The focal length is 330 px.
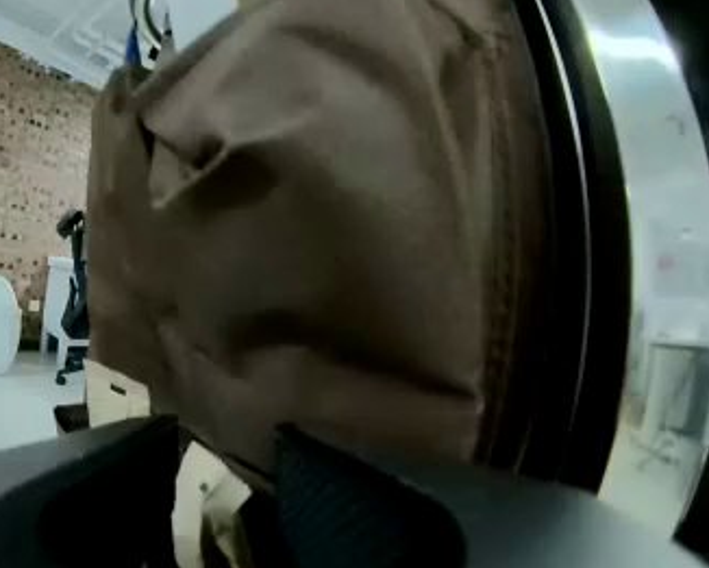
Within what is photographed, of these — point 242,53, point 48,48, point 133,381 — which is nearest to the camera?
point 242,53

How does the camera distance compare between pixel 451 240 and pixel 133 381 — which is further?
pixel 133 381

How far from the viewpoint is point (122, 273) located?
0.424 feet

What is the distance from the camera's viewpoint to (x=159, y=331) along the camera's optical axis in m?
0.13

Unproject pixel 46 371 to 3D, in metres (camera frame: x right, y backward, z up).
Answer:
(-2.022, -1.554, -0.679)

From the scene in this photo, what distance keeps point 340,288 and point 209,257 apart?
4.2 centimetres

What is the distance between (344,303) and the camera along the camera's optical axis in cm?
8.3

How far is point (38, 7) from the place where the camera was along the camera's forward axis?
3.738 feet

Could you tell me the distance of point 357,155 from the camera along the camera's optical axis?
67mm

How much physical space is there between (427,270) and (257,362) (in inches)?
2.43

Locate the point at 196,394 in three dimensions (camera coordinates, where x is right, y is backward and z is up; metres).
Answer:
(-0.065, -0.127, -0.050)

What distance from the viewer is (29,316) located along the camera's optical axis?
5.577 ft

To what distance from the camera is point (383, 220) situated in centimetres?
7.1

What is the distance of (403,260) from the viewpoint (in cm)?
7.4

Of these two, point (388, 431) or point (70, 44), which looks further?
point (70, 44)

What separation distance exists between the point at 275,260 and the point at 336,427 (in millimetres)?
56

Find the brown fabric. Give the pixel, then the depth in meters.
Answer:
[340, 203], 0.071 meters

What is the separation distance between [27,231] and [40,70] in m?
1.37
